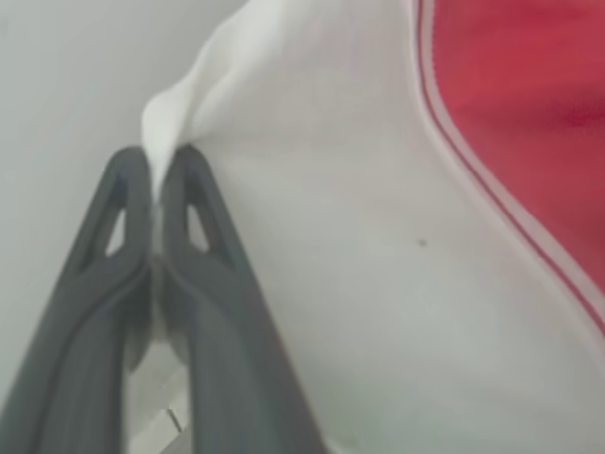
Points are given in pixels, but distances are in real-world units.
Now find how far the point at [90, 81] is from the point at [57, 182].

~9 cm.

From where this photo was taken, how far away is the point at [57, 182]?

~50 cm.

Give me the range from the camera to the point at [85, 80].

~46 cm.

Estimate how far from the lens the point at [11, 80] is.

~43 cm.

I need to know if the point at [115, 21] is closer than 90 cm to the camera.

Yes.

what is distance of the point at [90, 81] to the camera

~46 cm.

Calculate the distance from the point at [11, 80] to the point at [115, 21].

~8 cm.

